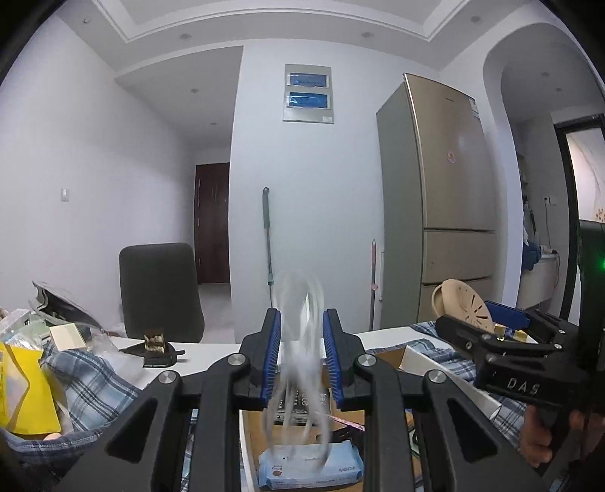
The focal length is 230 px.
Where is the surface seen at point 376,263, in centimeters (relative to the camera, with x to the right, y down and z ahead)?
(47.5, 5.5, 142.8)

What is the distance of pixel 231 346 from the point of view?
15.88 inches

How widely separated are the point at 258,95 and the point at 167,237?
2.371 meters

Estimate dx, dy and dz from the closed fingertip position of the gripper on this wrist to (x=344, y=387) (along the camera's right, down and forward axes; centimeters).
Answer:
(1.5, 1.1, -6.0)

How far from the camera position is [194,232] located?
12.597 feet

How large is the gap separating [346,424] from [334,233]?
1.261 metres

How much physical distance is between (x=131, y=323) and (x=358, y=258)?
1312mm

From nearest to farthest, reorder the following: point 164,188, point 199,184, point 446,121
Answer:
point 446,121 < point 164,188 < point 199,184

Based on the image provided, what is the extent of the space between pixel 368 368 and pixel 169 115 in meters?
3.331

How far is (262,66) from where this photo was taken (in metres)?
1.232

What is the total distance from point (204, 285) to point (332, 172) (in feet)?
11.211

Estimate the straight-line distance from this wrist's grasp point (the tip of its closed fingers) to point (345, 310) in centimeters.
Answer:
137.5

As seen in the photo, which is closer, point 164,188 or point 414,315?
point 414,315

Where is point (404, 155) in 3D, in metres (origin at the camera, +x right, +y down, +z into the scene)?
(0.530, -0.518, 1.044)

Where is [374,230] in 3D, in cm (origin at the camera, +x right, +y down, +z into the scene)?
(45.2, -15.7, 141.0)

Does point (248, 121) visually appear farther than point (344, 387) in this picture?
Yes

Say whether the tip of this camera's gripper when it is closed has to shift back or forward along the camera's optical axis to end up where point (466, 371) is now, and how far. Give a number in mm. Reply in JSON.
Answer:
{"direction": "forward", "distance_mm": 109}

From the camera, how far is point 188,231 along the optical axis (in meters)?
3.628

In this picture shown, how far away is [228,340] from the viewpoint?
207.6 cm

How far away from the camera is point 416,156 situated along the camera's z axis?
0.926 metres

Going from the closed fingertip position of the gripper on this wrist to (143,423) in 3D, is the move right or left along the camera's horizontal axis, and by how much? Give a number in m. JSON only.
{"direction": "left", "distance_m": 0.050}

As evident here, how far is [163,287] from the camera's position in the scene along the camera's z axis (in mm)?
858

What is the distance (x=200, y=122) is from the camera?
8.611 ft

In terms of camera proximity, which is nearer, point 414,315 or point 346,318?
point 414,315

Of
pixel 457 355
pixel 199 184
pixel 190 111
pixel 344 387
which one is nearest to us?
pixel 344 387

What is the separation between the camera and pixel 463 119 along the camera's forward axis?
0.872m

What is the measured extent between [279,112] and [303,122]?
0.573 feet
